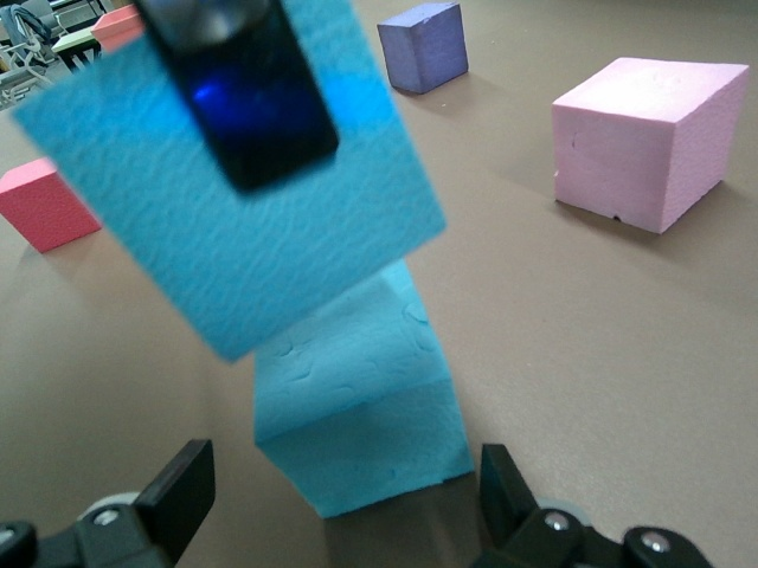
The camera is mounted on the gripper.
1. Gripper frame: the blue block located at 357,413's up/down offset from the tool axis in cm? Use signs: + is up.
+2.5
2. Lateral shift needed to align the end effector with the blue block located at 357,413 in cm? Use signs: + is right.
+0.3
